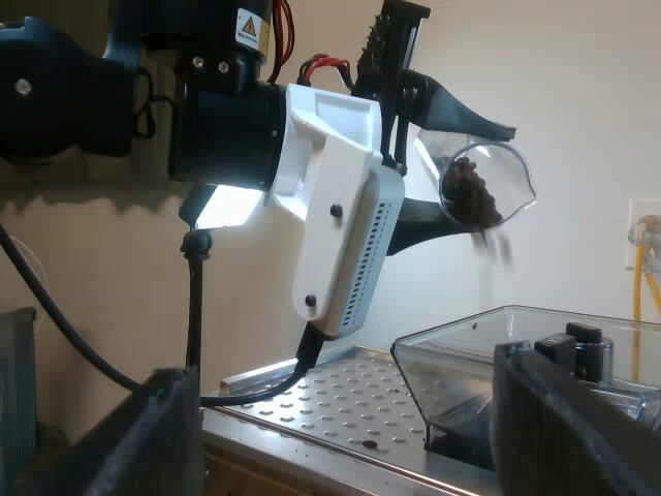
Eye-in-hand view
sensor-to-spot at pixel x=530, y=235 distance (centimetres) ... 124
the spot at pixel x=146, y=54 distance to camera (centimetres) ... 32
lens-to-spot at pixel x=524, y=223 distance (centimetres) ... 124
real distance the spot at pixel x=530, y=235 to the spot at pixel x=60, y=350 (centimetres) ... 164
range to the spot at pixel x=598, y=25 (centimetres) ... 116
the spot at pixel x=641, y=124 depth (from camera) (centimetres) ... 112
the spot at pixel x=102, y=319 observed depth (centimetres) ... 198
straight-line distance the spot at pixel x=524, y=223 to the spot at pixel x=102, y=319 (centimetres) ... 135
